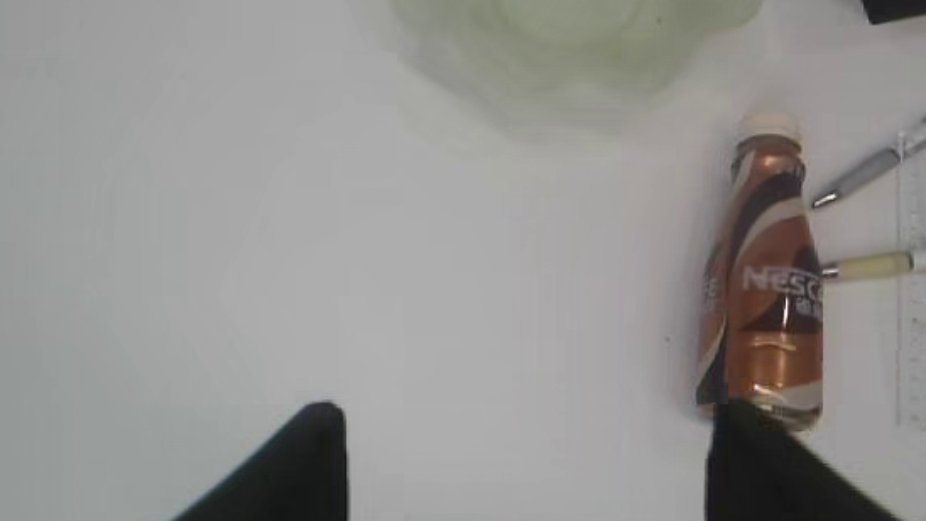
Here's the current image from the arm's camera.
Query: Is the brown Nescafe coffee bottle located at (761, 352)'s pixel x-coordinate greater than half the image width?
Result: yes
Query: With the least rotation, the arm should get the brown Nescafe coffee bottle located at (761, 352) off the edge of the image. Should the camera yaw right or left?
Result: left
